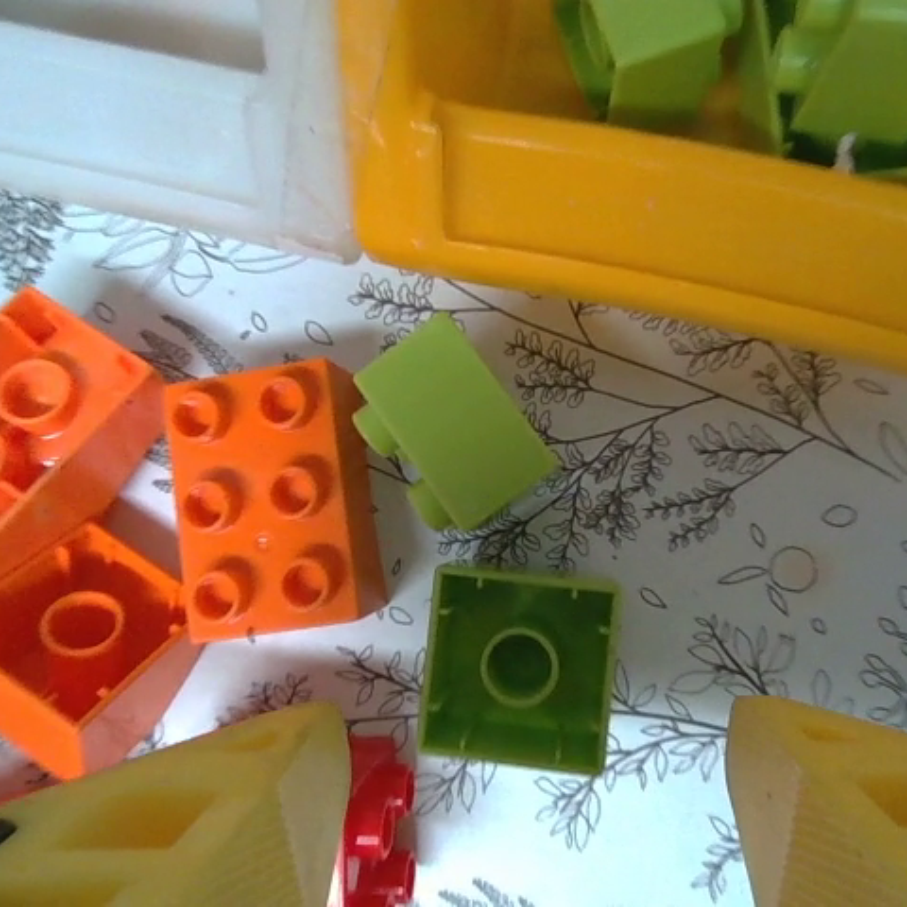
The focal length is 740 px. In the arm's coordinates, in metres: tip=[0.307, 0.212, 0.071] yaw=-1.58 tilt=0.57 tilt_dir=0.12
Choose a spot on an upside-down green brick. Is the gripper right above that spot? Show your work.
Upside-down green brick: pixel (518, 666)
Going straight down, the gripper lands at: (553, 683)
Error right in the image ≈ -0.006 m
Error up in the image ≈ 0.003 m
Image right, in the arm's axes = (cos(yaw), sin(yaw)) = (cos(-1.58), sin(-1.58)) = (-0.009, -1.000)
Image up, in the arm's axes = (-sin(yaw), cos(yaw)) = (1.000, -0.009)
Move = error right * image right + error up * image up = -0.006 * (-0.009, -1.000) + 0.003 * (1.000, -0.009) = (0.003, 0.006) m
New position = tip + move = (0.307, 0.212) + (0.003, 0.006) = (0.310, 0.218) m
Distance to move = sqrt(0.003^2 + 0.006^2) = 0.007 m
Lined up (within 0.02 m)? 0.007 < 0.02, so yes
